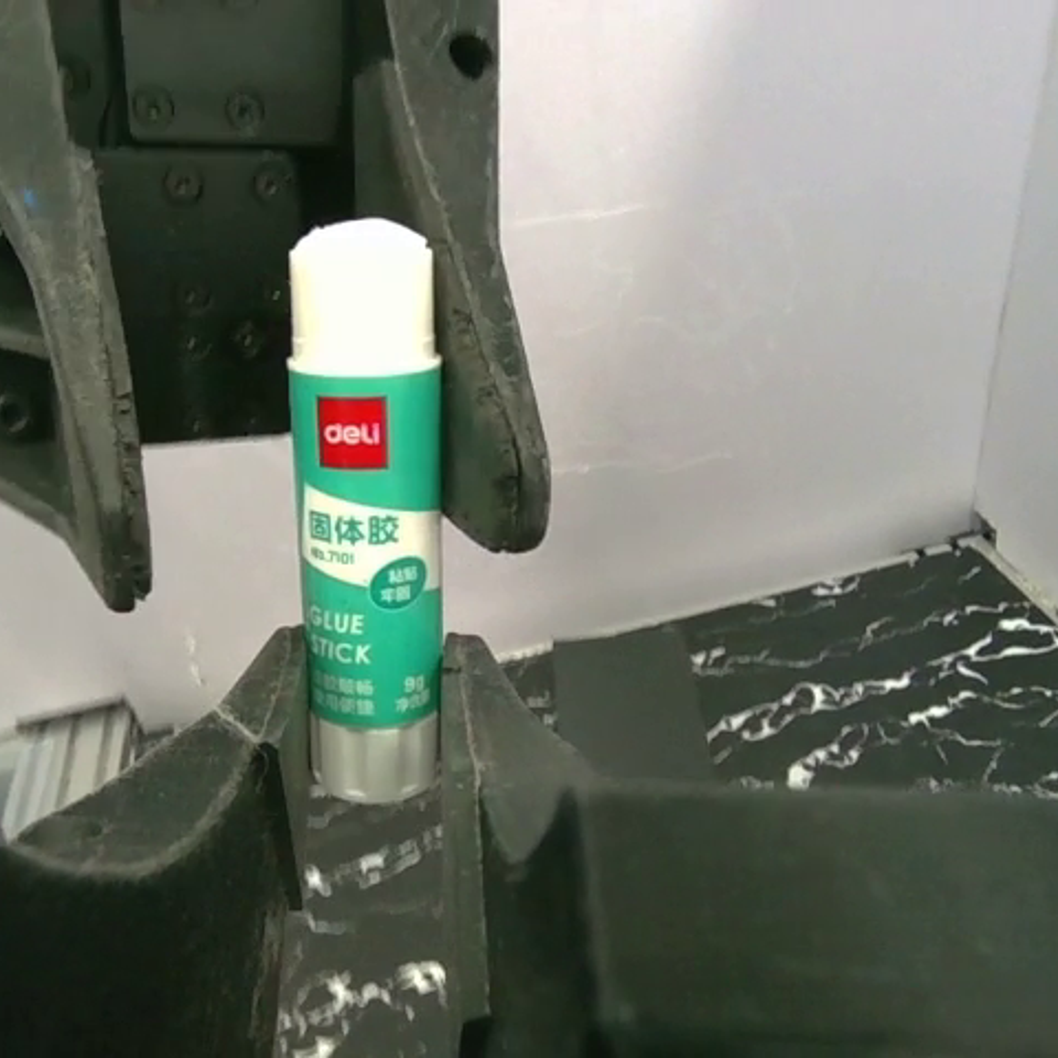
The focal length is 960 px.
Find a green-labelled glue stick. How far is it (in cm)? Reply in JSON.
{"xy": [362, 369], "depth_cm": 11.6}
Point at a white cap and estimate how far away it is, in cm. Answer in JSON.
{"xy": [362, 274], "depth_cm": 11.3}
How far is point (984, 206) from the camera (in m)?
0.663
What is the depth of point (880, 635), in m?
0.717
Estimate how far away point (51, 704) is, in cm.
79.7
